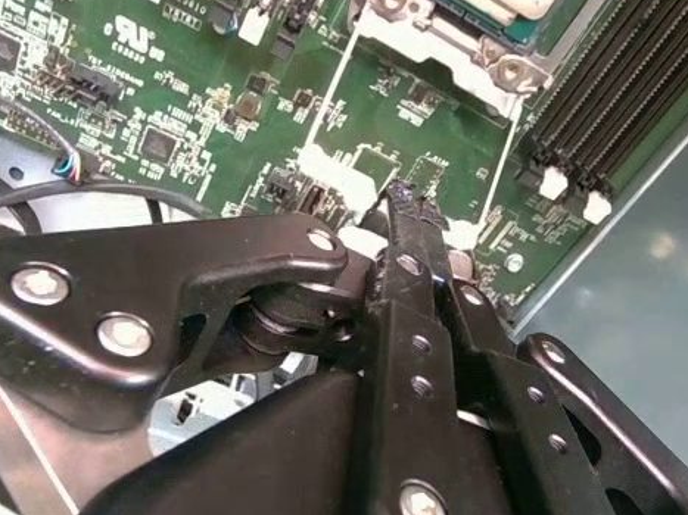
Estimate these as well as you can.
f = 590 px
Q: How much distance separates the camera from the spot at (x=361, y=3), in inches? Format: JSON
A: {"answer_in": 7.3}
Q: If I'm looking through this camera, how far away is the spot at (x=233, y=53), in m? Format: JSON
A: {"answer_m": 0.199}
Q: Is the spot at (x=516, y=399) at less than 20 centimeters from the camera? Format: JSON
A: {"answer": true}
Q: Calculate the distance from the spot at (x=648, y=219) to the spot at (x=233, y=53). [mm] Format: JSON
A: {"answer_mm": 158}
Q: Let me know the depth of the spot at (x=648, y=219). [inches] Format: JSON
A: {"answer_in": 8.1}
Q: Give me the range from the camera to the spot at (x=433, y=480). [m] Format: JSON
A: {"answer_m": 0.066}
